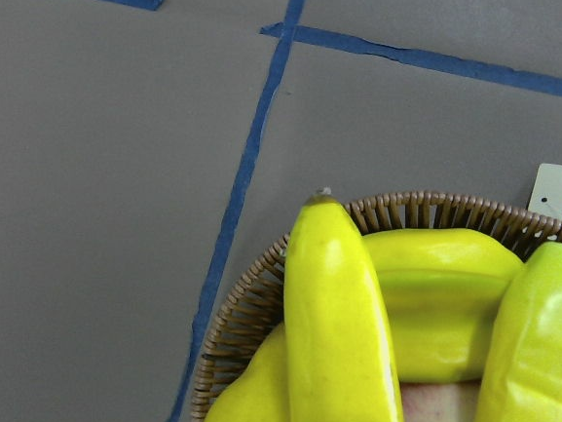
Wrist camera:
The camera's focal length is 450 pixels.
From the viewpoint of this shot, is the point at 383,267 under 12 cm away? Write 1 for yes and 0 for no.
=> 0
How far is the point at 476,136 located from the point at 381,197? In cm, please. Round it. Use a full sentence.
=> Between the point at 476,136 and the point at 381,197, the distance is 8 cm.
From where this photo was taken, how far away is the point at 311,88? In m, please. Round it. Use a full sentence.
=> The distance from the camera to the point at 311,88 is 0.28 m.
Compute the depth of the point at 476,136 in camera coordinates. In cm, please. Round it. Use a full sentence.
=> The point at 476,136 has a depth from the camera of 26 cm.
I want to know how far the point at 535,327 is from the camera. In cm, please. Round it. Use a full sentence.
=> From the viewpoint of this photo, the point at 535,327 is 16 cm away.
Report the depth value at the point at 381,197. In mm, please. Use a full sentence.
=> In this image, the depth of the point at 381,197 is roughly 221 mm.
